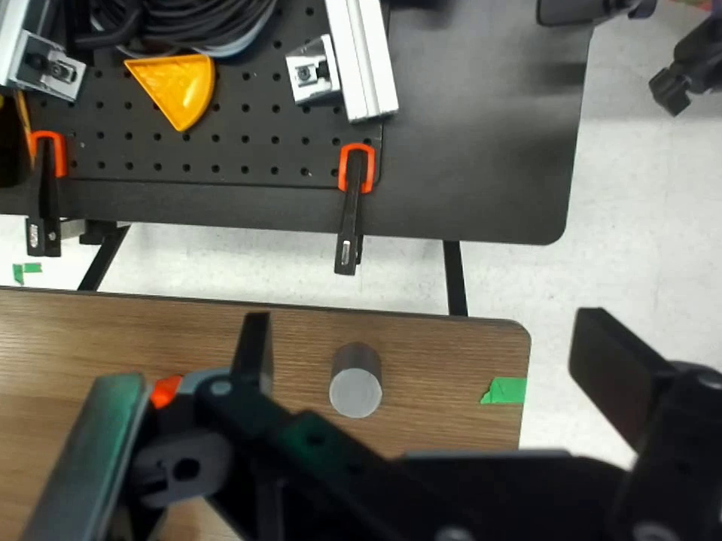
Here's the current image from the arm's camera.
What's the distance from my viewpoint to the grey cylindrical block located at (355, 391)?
0.443 m
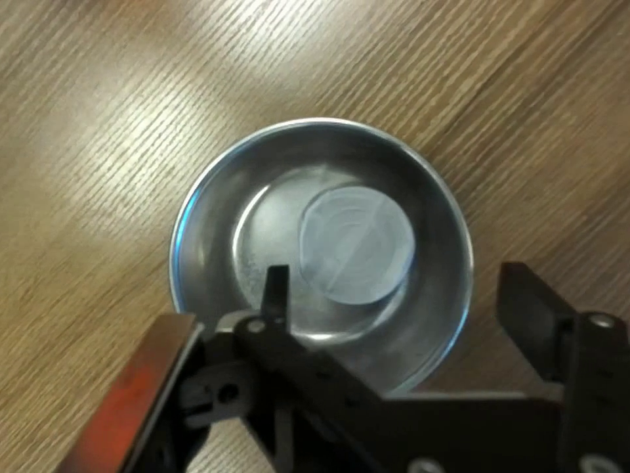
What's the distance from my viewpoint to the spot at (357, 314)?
0.233 m
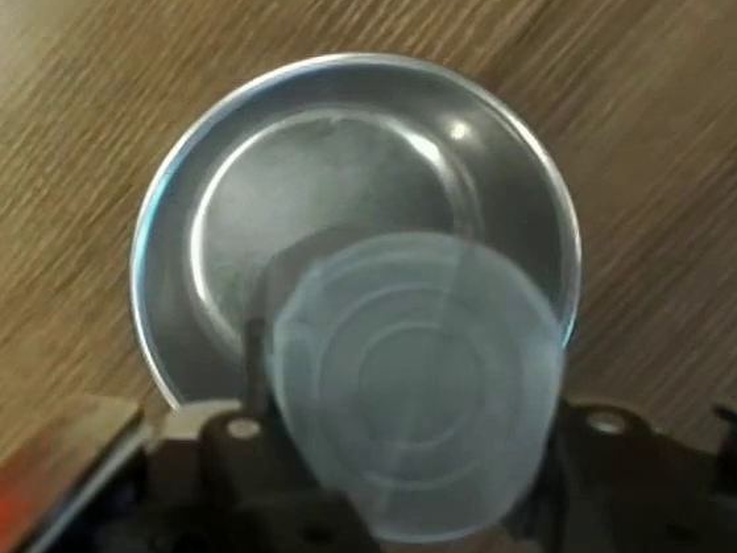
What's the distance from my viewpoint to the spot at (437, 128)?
0.283 m
